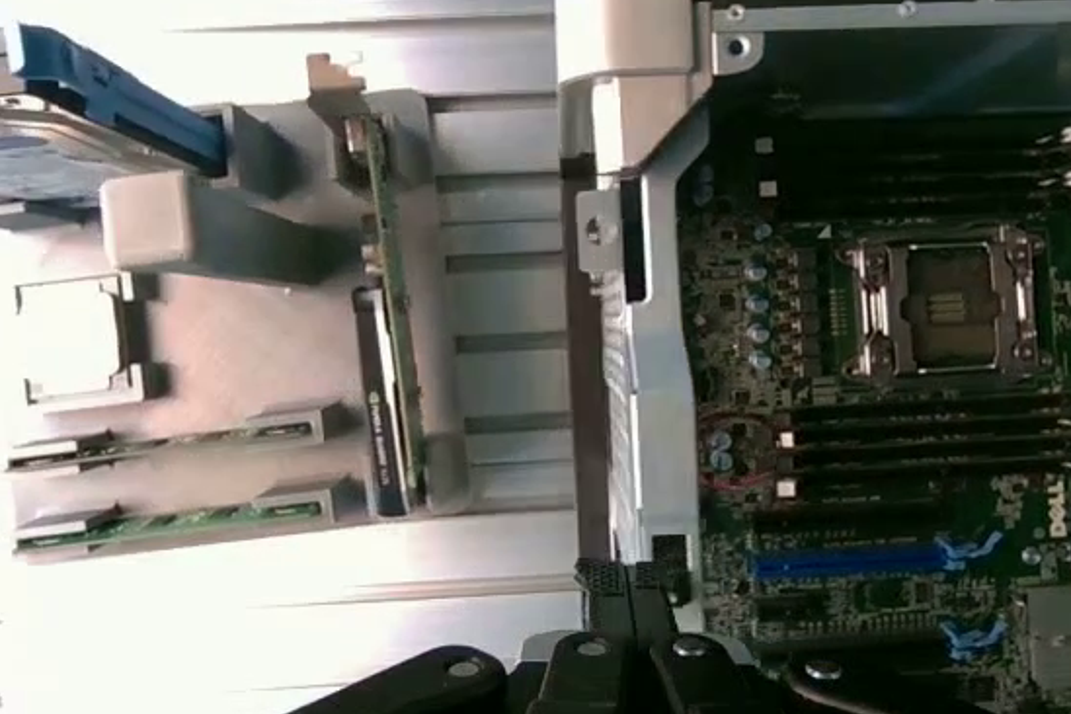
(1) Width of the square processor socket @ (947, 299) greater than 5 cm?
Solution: Yes.
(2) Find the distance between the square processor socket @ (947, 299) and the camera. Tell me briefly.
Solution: In this image, the depth of the square processor socket @ (947, 299) is roughly 36.5 cm.
